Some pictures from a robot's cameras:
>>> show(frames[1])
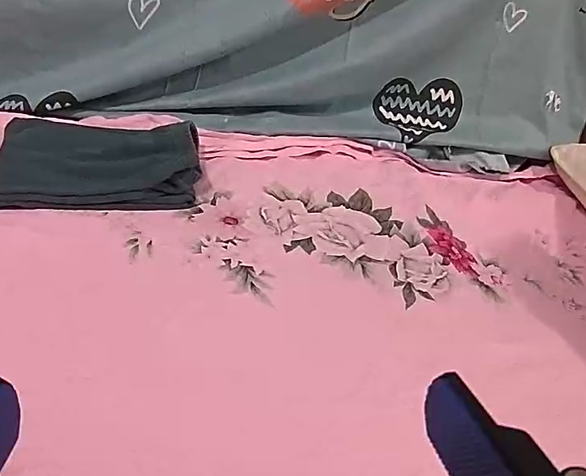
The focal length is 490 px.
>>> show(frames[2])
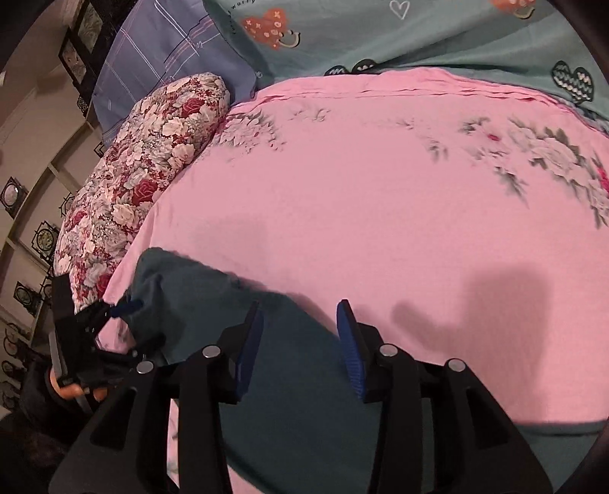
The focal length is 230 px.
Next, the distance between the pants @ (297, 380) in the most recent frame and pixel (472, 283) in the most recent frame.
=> approx. 16.5 centimeters
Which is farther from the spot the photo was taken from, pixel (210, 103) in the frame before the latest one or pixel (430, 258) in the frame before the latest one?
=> pixel (210, 103) in the frame before the latest one
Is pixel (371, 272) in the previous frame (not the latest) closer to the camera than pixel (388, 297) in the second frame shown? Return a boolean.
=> false
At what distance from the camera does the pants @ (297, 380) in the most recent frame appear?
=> approx. 16.1 centimeters
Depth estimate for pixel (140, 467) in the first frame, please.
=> approx. 25.6 centimeters
